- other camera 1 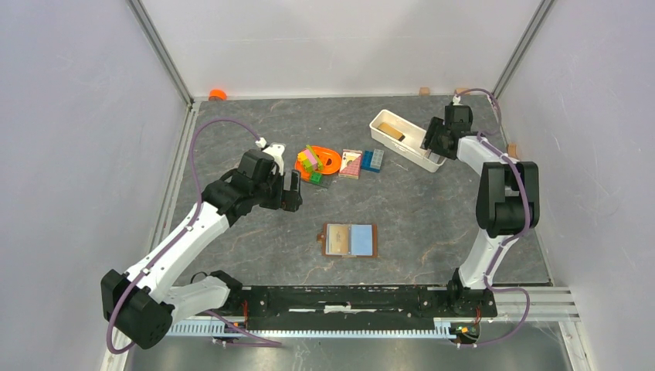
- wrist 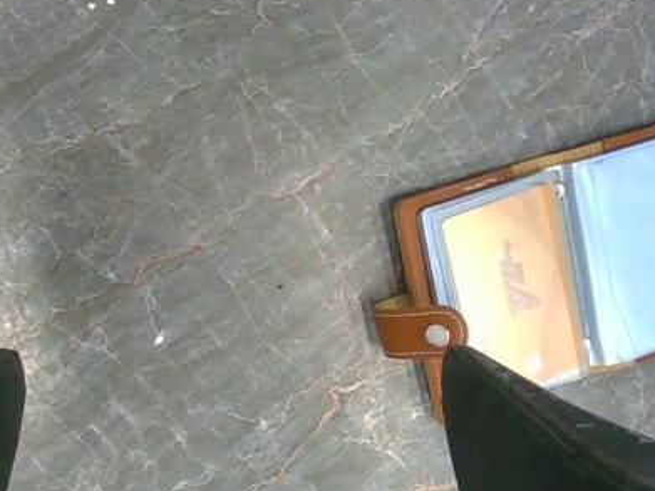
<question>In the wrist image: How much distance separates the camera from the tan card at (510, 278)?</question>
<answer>The depth is 0.320 meters.</answer>
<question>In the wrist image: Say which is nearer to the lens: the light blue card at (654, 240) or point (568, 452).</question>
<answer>Point (568, 452) is the nearer one.</answer>
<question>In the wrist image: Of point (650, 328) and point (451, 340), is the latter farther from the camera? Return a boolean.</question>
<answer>False</answer>
